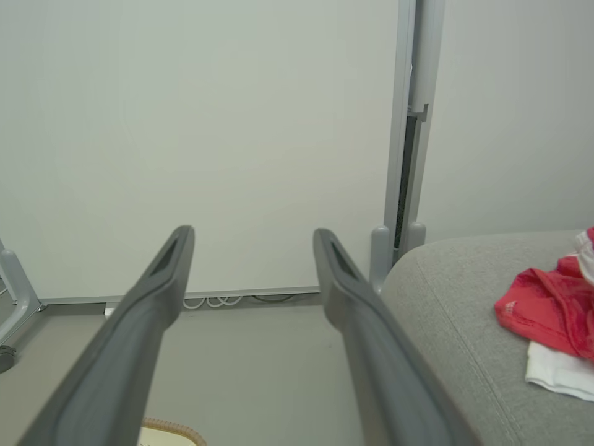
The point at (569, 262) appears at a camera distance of 34 cm.
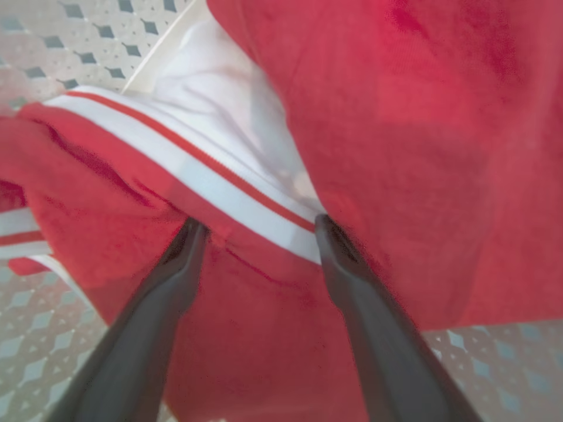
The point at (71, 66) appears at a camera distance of 11 cm.
